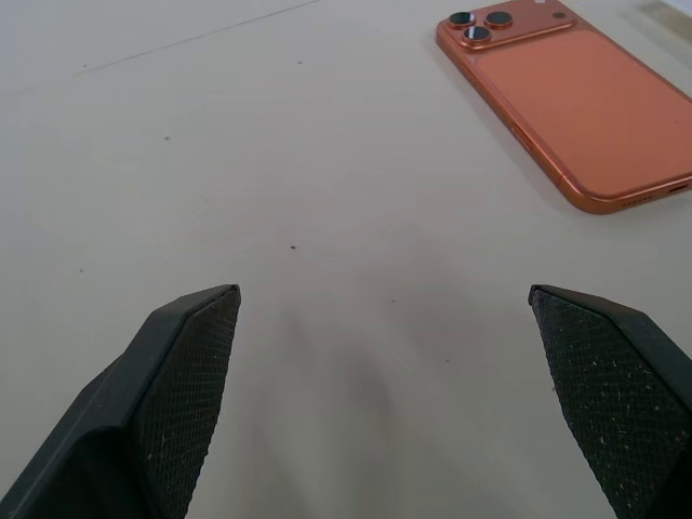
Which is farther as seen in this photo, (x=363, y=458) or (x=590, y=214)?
(x=590, y=214)

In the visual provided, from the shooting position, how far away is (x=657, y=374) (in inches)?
2.39

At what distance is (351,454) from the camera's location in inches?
4.55

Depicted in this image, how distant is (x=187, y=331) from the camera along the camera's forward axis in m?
0.071

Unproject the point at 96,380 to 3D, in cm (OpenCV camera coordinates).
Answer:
(-3.9, 1.8, 6.5)

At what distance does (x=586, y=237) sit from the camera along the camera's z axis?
5.90 inches

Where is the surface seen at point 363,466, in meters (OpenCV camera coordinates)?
(0.005, 0.055, 0.113)

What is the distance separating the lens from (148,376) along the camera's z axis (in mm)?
60

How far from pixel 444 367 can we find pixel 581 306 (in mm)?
51

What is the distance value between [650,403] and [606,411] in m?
0.011

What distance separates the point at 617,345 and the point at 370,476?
0.071 meters

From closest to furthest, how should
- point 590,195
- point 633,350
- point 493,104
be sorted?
point 633,350 < point 590,195 < point 493,104

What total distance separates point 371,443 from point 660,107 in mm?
181

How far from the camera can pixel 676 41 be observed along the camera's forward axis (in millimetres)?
212

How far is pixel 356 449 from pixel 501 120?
0.154 meters

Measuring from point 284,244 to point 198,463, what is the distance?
0.316 ft

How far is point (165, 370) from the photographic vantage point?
0.205 ft

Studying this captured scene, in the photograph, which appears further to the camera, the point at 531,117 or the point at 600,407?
the point at 531,117

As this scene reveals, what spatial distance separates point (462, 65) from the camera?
0.710 ft

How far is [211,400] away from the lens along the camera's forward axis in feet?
0.267

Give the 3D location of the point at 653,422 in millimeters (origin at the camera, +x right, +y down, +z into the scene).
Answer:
(44, 23, 61)

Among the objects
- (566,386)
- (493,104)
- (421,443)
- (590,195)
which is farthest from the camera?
(493,104)

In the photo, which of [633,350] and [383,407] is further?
[383,407]
